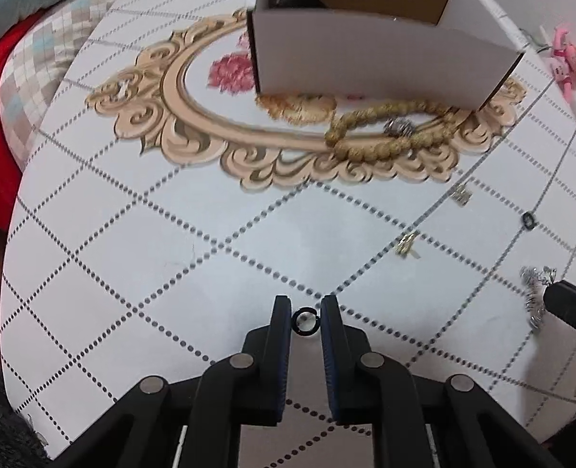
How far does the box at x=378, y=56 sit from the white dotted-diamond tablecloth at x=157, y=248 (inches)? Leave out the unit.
6.8
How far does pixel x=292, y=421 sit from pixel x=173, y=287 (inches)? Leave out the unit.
3.8
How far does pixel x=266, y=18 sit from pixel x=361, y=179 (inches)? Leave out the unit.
4.2
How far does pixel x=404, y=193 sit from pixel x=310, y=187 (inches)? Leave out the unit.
2.2
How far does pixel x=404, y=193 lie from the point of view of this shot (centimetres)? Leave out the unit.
16.4
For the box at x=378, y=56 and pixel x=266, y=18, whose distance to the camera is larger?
box at x=378, y=56
